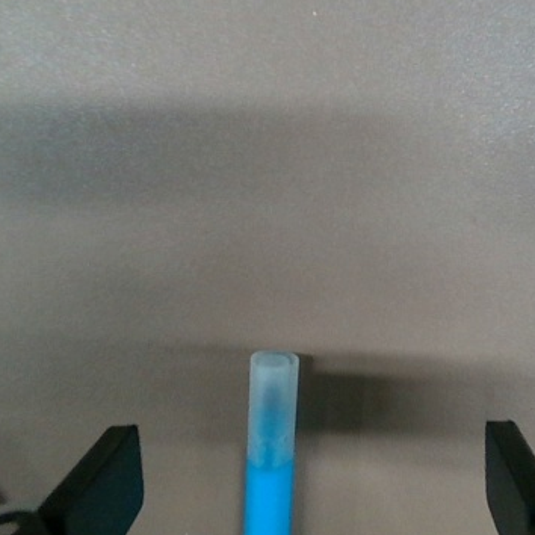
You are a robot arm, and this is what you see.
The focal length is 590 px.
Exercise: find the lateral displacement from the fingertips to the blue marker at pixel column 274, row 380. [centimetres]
That's 1.4 cm left.

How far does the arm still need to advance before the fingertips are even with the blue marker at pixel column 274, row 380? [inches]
About 0.9 in.

